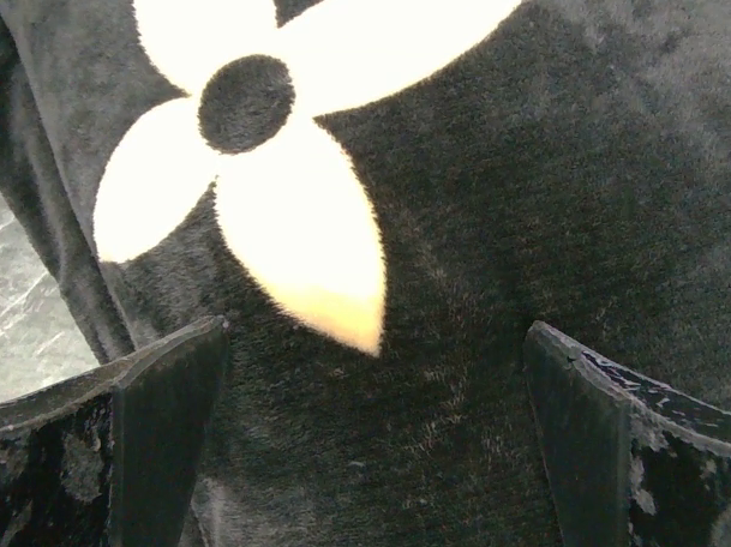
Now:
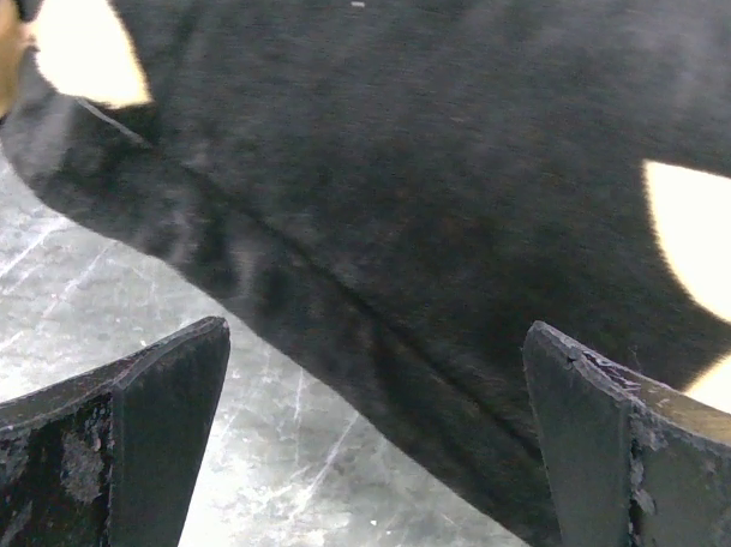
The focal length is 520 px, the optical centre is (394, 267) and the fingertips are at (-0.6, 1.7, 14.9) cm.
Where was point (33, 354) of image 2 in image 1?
[72, 354]
